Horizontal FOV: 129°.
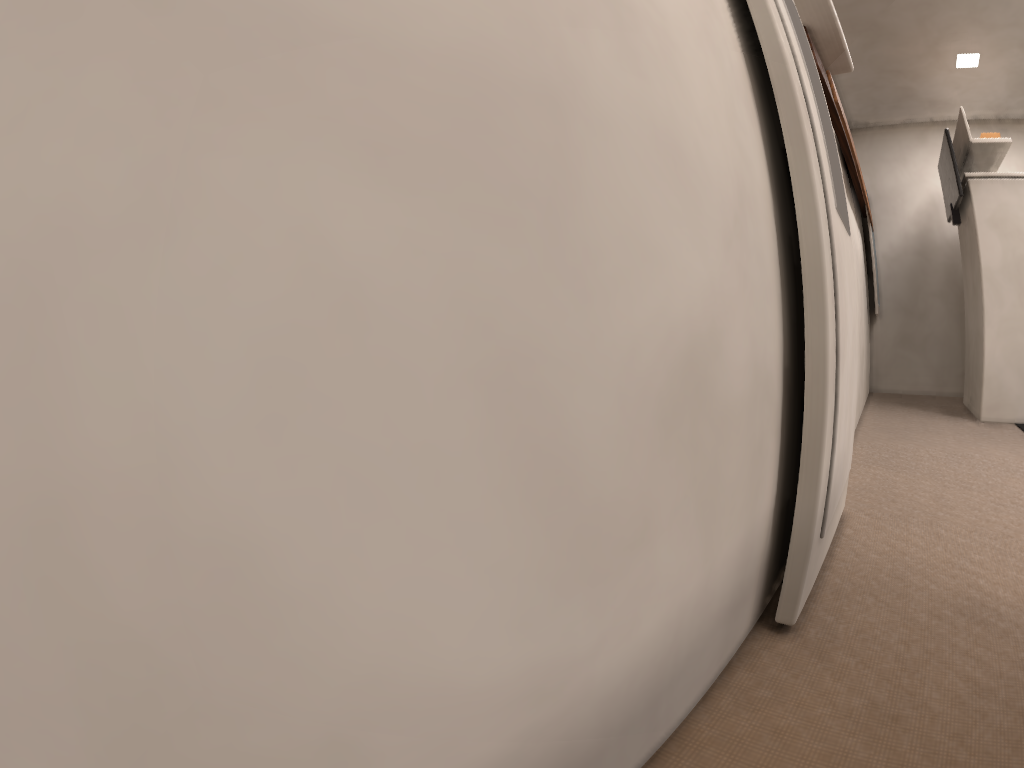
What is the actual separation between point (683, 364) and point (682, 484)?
131 mm

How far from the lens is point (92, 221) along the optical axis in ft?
0.401

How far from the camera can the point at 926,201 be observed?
302.6cm

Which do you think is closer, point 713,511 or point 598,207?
point 598,207

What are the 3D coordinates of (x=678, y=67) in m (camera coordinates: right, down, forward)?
(0.214, -0.406, 0.460)

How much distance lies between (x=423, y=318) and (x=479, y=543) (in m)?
0.142

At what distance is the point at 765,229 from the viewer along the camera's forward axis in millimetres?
681

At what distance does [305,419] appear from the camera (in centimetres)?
19.8

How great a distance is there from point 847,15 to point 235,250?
3861mm

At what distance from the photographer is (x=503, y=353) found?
0.280 metres

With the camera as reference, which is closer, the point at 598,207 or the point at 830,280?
the point at 598,207

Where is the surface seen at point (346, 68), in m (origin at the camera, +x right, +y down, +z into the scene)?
(-0.089, -0.170, 0.193)

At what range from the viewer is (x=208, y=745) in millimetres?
148

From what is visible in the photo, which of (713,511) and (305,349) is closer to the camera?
(305,349)

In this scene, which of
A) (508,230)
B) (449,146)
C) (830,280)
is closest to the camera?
(449,146)

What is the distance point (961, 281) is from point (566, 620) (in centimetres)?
526.6

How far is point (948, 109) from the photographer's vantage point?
240.1 cm

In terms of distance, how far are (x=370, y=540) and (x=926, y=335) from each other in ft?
17.359

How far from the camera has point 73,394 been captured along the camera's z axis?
12.3cm

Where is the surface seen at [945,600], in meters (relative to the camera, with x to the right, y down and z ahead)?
(1.065, 0.532, 0.664)

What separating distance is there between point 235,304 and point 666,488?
1.347ft

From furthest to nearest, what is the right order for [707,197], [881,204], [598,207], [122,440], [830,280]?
[881,204] → [830,280] → [707,197] → [598,207] → [122,440]

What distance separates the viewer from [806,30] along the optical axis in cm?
129.0
